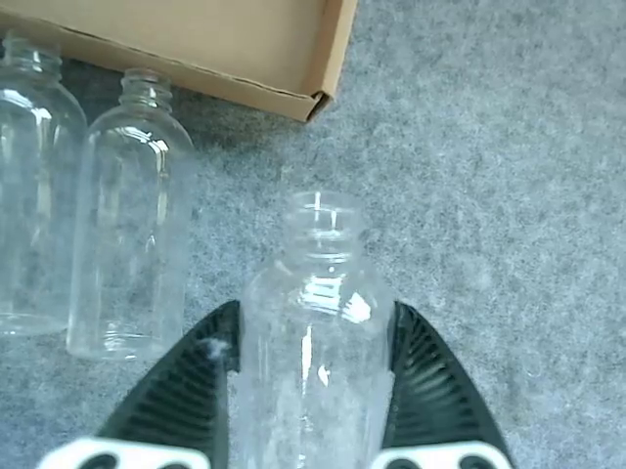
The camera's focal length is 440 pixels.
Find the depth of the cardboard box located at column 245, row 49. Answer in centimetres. 20 cm
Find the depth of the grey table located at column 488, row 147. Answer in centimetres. 23 cm
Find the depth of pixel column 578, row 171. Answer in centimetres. 24 cm
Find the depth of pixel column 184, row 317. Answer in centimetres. 20 cm
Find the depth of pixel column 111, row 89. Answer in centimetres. 19 cm
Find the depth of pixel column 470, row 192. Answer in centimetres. 23 cm
